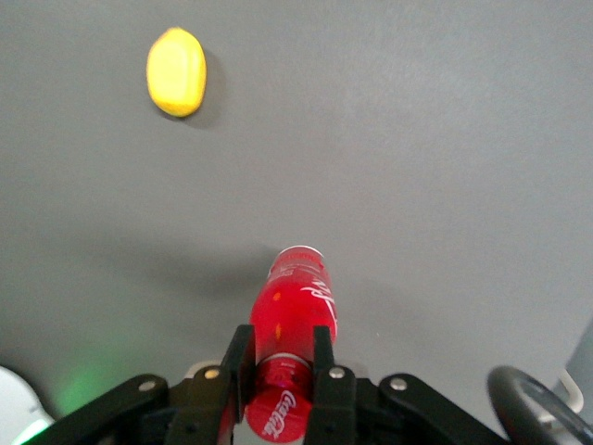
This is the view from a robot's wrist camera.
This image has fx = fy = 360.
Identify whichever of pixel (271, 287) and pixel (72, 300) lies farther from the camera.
pixel (72, 300)
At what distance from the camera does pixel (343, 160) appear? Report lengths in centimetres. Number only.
39.6
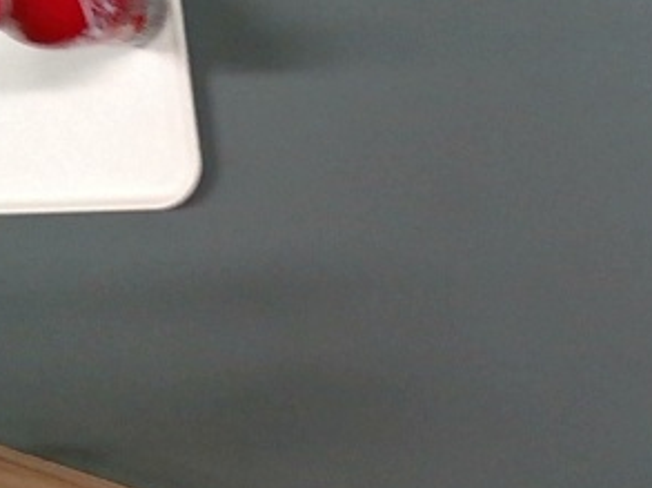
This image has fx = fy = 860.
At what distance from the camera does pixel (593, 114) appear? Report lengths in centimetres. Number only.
54.7
